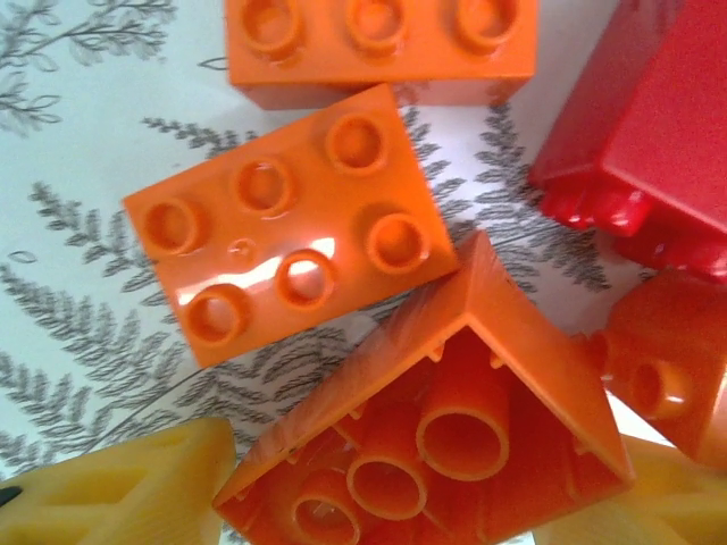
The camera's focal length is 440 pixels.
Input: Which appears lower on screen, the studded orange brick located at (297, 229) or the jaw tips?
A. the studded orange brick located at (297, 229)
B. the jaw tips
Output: B
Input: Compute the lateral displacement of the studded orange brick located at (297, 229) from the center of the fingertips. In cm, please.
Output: 1.3 cm left
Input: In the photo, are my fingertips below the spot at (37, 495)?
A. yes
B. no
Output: B
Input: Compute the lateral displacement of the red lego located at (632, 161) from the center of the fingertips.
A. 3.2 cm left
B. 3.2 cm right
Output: B
